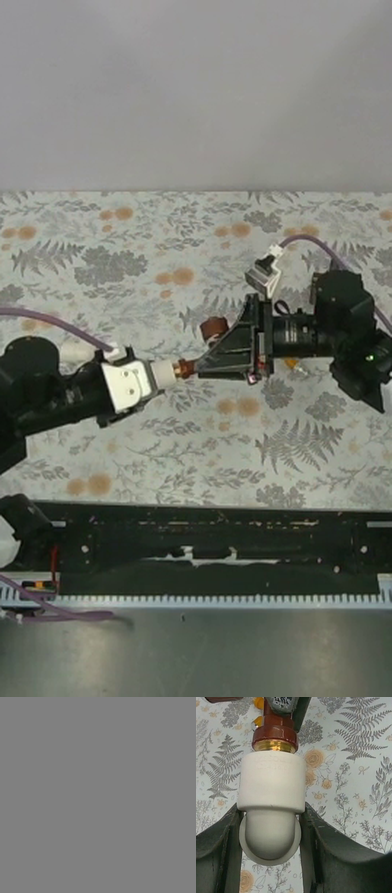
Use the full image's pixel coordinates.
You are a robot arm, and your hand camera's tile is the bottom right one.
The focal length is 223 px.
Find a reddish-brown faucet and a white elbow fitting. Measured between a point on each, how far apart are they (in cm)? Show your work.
Reddish-brown faucet: pixel (274, 733), depth ≈ 12.4 cm
White elbow fitting: pixel (271, 784), depth ≈ 11.2 cm
Offset in the image plane ≈ 2.8 cm
Depth offset = 12.4 − 11.2 = 1.2 cm
Distance = √(offset in the image plane² + depth offset²) = √(2.8² + 1.2²) = 3.0 cm
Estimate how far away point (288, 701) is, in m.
0.123
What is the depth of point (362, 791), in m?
0.377
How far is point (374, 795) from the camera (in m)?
0.368
